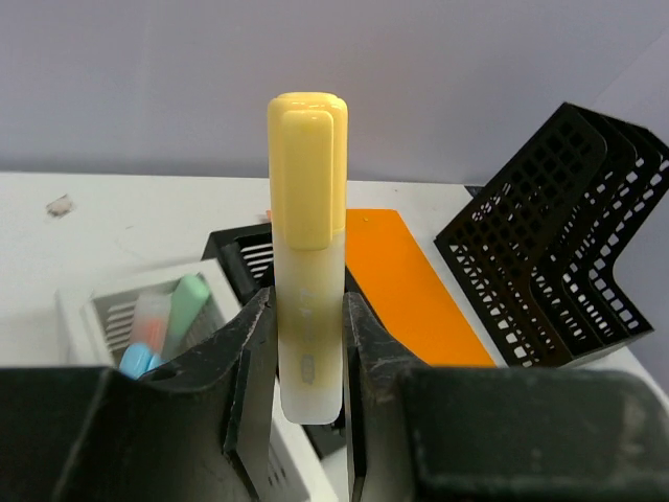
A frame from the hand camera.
Prompt: Hooking the pen holder seen at (530, 250) and towing it rightward across the picture would take it which way, away from the centre or toward the centre?
Response: Away from the centre.

Prompt: Scanning the photo from its left edge to its right, does the centre come after or before the pen holder seen at (530, 250)?
Response: Before.

